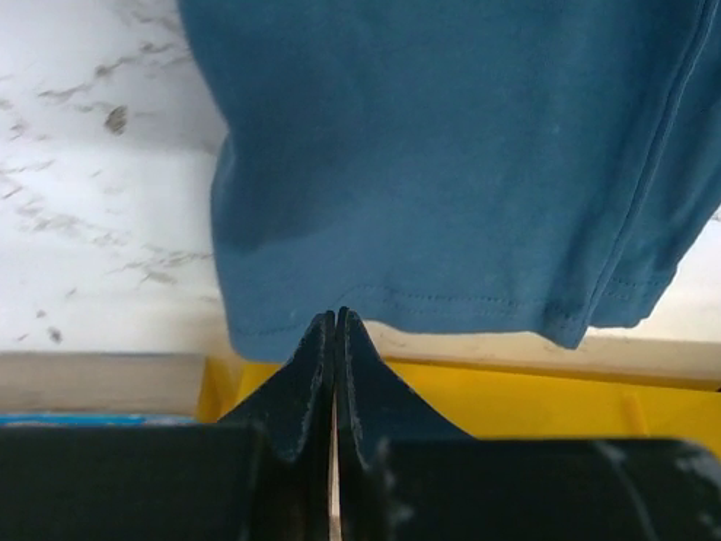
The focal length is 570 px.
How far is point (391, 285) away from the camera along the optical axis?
0.686 ft

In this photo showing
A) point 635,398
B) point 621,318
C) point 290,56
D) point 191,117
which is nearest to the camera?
point 290,56

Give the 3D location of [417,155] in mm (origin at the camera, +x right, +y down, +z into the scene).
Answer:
(17, -35, 172)

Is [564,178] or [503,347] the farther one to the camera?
[503,347]

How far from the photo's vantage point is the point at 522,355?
10.65 inches

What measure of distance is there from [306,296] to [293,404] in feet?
0.376

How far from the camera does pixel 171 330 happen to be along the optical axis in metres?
0.248

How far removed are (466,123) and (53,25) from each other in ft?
0.377

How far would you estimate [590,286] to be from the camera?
0.206 meters

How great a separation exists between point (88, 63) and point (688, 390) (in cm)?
28.2

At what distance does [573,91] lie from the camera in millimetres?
160

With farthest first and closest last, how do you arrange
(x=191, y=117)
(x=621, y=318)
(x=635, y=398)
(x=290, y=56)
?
(x=635, y=398), (x=621, y=318), (x=191, y=117), (x=290, y=56)

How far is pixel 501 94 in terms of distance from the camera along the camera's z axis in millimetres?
159

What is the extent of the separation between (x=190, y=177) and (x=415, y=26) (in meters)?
0.086

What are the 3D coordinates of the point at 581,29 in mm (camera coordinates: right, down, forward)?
(57, -62, 146)

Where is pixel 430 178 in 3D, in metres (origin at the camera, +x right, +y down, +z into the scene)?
(0.022, -0.029, 0.178)

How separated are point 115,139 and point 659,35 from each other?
0.510 feet

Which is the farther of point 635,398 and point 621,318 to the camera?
point 635,398

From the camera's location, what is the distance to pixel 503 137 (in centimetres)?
16.9

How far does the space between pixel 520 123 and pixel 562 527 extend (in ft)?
0.494

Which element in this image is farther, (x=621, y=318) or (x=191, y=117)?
(x=621, y=318)

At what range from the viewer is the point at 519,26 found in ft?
0.475

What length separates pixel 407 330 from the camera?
0.224 metres
